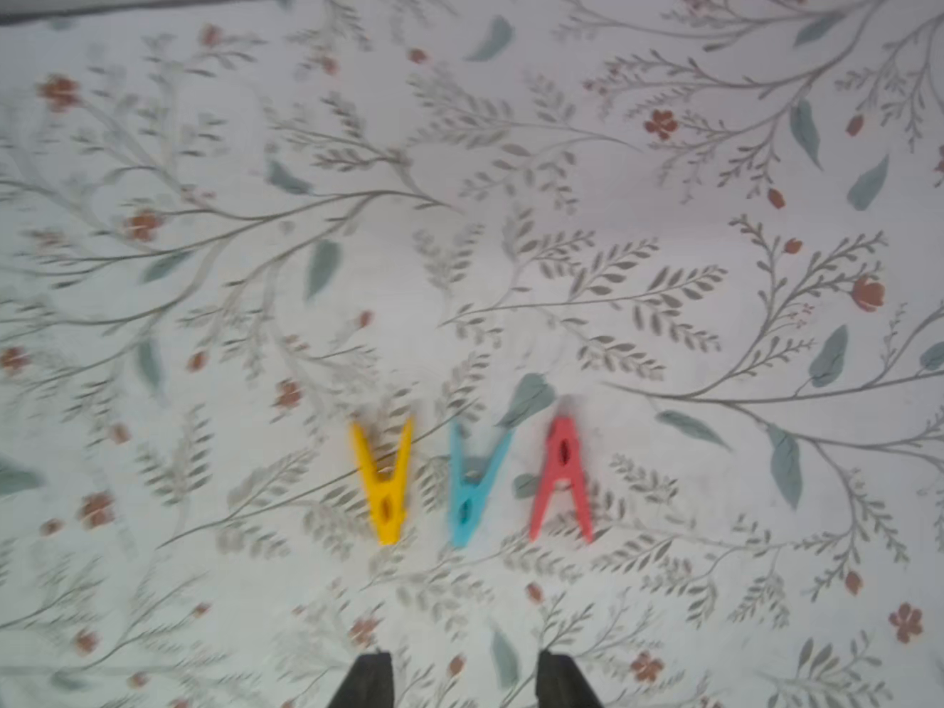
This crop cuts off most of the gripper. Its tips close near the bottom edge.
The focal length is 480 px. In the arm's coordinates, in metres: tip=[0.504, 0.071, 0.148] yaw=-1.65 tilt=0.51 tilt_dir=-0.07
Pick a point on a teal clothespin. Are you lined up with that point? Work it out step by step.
Teal clothespin: at (465, 490)
Going straight down, the gripper lands at: (466, 543)
Error right in the picture ≈ 0.000 m
Error up in the picture ≈ 0.023 m
Picture right, in the arm's axes = (cos(yaw), sin(yaw)) = (cos(-1.65), sin(-1.65)) = (-0.079, -0.997)
Picture up, in the arm's axes = (-sin(yaw), cos(yaw)) = (0.997, -0.079)
Move = error right × picture right + error up × picture up = 0.000 × (-0.079, -0.997) + 0.023 × (0.997, -0.079) = (0.023, -0.002) m
Goal = tip + move = (0.504, 0.071) + (0.023, -0.002) = (0.527, 0.069) m
Length of the move = √(0.023² + (-0.002)²) = 0.023 m
Lined up (within 0.02 m)? 0.023 ≥ 0.02, so no
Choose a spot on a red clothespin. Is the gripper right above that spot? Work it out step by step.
Red clothespin: at (565, 446)
Going straight down, the gripper lands at: (466, 543)
Error right in the picture ≈ 0.047 m
Error up in the picture ≈ 0.043 m
Picture right, in the arm's axes = (cos(yaw), sin(yaw)) = (cos(-1.65), sin(-1.65)) = (-0.079, -0.997)
Picture up, in the arm's axes = (-sin(yaw), cos(yaw)) = (0.997, -0.079)
Move = error right × picture right + error up × picture up = 0.047 × (-0.079, -0.997) + 0.043 × (0.997, -0.079) = (0.039, -0.050) m
Goal = tip + move = (0.504, 0.071) + (0.039, -0.050) = (0.543, 0.021) m
Length of the move = √(0.039² + (-0.050)²) = 0.063 m
Lined up (within 0.02 m)? 0.063 ≥ 0.02, so no
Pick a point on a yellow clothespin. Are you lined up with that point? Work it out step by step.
Yellow clothespin: at (385, 490)
Going straight down, the gripper lands at: (466, 543)
Error right in the picture ≈ -0.038 m
Error up in the picture ≈ 0.023 m
Picture right, in the arm's axes = (cos(yaw), sin(yaw)) = (cos(-1.65), sin(-1.65)) = (-0.079, -0.997)
Picture up, in the arm's axes = (-sin(yaw), cos(yaw)) = (0.997, -0.079)
Move = error right × picture right + error up × picture up = -0.038 × (-0.079, -0.997) + 0.023 × (0.997, -0.079) = (0.026, 0.036) m
Goal = tip + move = (0.504, 0.071) + (0.026, 0.036) = (0.530, 0.107) m
Length of the move = √(0.026² + 0.036²) = 0.044 m
Lined up (within 0.02 m)? 0.044 ≥ 0.02, so no
